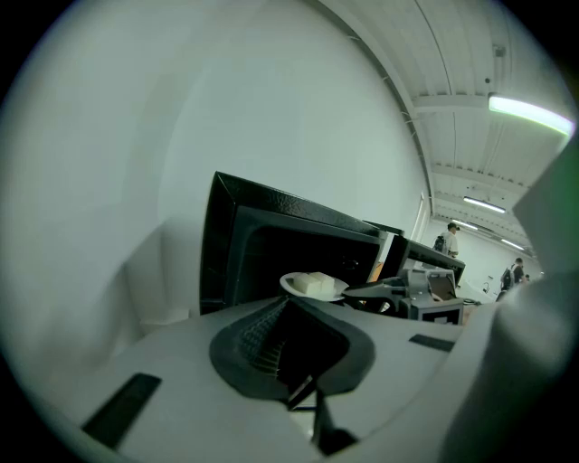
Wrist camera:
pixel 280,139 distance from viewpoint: 21.7 in
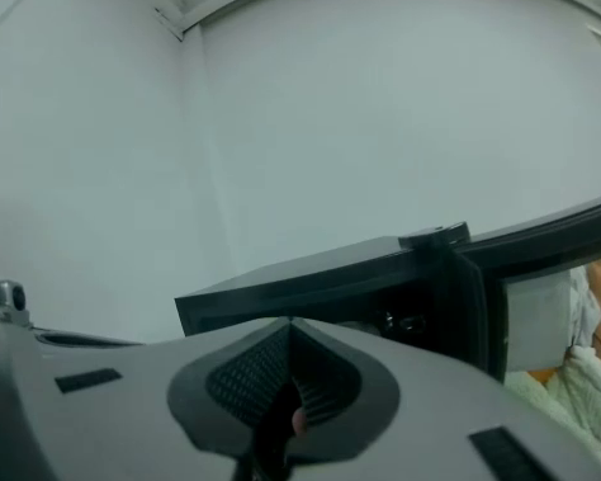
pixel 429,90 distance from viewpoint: 21.4 in
